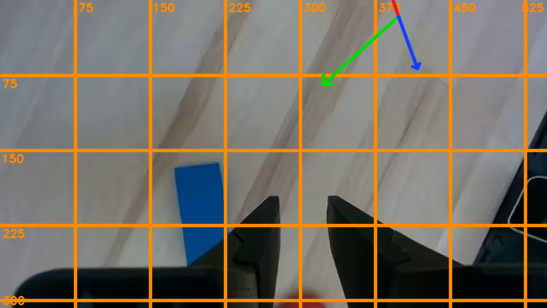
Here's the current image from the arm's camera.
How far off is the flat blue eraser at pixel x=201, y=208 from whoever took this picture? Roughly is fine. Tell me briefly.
5in.
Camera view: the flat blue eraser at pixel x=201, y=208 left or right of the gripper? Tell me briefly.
Confirmed: left.
